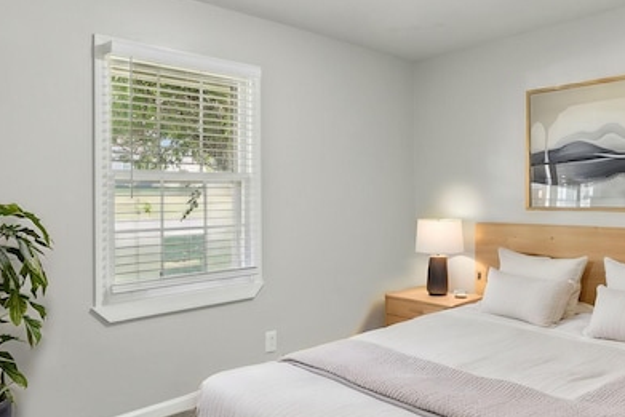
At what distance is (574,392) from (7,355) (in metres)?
2.29

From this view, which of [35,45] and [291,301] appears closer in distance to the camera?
[35,45]

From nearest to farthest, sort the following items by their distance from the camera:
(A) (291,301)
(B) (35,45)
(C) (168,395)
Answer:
1. (B) (35,45)
2. (C) (168,395)
3. (A) (291,301)

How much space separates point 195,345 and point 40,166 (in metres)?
1.35

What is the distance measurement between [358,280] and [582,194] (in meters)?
1.71

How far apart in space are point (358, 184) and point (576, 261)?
1.62 metres

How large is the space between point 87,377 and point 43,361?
0.24 metres

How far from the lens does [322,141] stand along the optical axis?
3.85 m

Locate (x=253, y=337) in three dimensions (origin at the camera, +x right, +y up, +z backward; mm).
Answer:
(-386, -853, -3497)

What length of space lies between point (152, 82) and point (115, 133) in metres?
0.37

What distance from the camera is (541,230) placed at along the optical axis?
144 inches

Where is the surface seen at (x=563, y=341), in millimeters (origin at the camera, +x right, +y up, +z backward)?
(1275, -672, -2655)

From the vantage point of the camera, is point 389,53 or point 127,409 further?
point 389,53

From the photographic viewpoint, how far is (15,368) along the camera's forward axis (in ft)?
7.31

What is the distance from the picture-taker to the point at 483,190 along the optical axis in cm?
404

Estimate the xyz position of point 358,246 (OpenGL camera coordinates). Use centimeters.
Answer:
(37, -30, -413)

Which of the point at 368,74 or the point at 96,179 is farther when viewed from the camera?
the point at 368,74

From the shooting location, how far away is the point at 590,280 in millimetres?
3411

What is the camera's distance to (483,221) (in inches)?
159

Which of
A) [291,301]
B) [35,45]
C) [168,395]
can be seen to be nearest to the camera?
[35,45]

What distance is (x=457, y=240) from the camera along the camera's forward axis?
3.95 meters

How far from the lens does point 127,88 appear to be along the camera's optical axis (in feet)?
9.58

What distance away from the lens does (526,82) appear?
3.76 m
